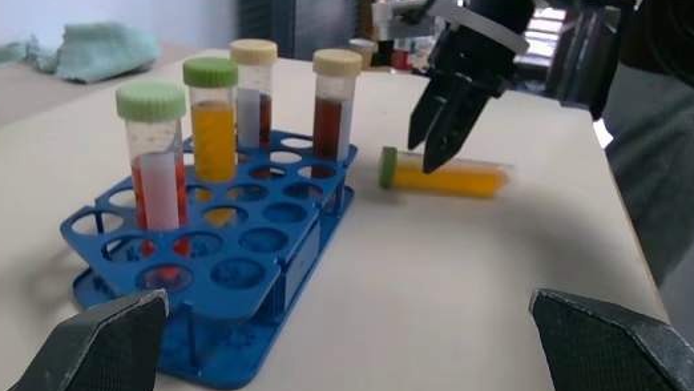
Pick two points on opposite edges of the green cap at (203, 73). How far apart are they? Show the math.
True span ≈ 3.2 cm
Edges: (184, 73), (237, 73)
Span in pixels = 237 - 184 = 53 px
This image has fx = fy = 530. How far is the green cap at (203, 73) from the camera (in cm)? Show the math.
Distance = focal length × true span / span in pixels = 530 × 3.2 / 53 = 32.0 cm
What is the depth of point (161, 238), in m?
0.284
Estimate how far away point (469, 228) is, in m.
0.406
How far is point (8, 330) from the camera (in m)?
0.275
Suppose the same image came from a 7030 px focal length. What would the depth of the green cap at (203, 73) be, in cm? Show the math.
Distance = focal length × true span / span in pixels = 7030 × 3.2 / 53 = 424.5 cm
